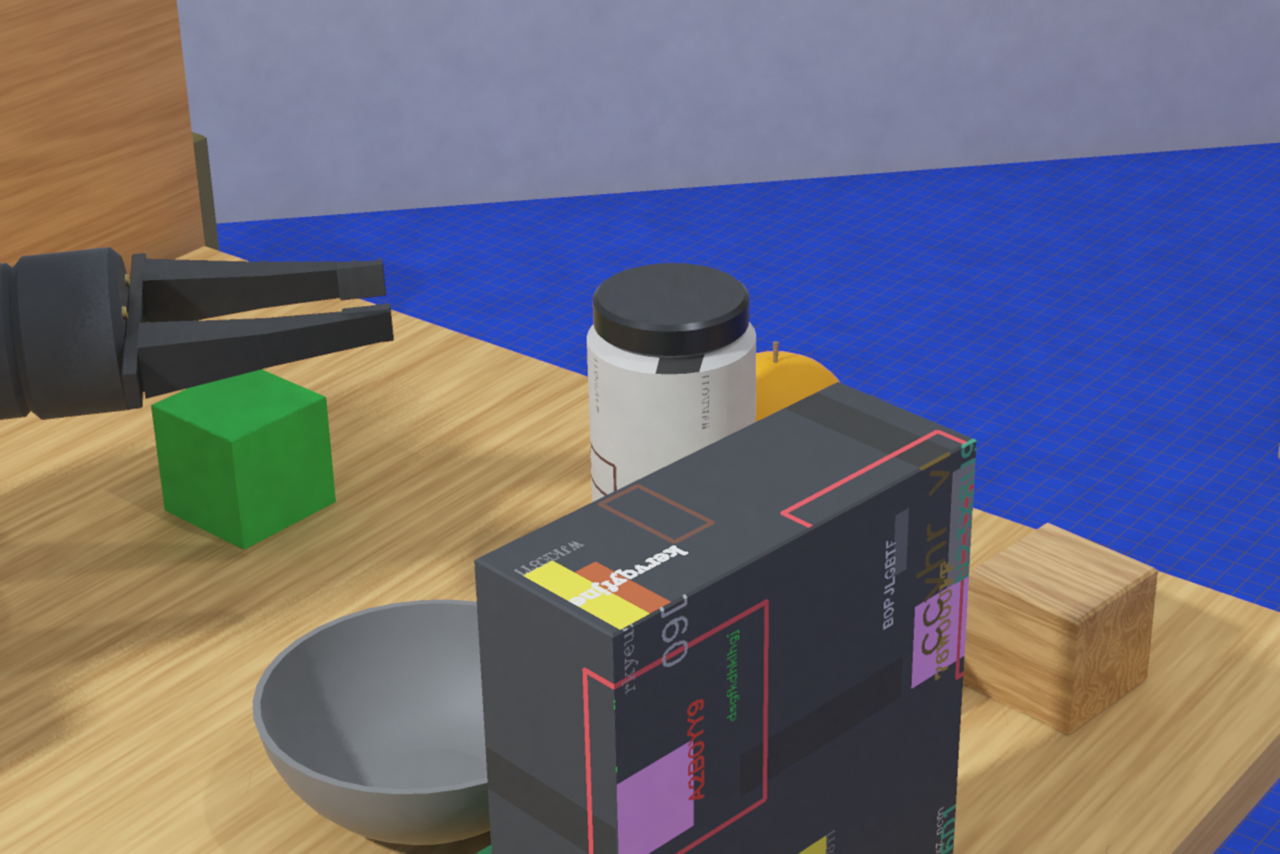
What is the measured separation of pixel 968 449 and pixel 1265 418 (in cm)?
238.3

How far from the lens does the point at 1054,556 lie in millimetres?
961

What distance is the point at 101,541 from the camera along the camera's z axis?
1095mm

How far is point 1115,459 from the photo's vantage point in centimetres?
293.9

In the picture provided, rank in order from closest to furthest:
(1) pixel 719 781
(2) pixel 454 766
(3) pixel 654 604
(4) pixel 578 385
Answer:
(3) pixel 654 604 → (1) pixel 719 781 → (2) pixel 454 766 → (4) pixel 578 385

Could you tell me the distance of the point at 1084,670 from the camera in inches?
36.81

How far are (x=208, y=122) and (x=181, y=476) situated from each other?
2574mm

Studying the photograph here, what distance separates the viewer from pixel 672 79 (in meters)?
3.668

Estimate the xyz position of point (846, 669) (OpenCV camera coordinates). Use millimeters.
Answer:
(66, 77, 744)

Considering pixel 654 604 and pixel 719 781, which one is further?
pixel 719 781

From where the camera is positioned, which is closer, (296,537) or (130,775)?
(130,775)

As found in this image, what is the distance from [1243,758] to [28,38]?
749 mm

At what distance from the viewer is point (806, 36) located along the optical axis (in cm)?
366.9

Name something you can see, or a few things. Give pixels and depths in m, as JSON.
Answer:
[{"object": "cube", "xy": [244, 455], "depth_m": 1.067}, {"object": "bowl", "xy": [383, 722], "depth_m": 0.944}]

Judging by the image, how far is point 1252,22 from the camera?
148.63 inches

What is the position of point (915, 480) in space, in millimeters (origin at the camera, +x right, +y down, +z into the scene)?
(87, 17, 736)

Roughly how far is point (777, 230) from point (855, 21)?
365mm

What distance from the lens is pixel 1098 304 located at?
334.1cm
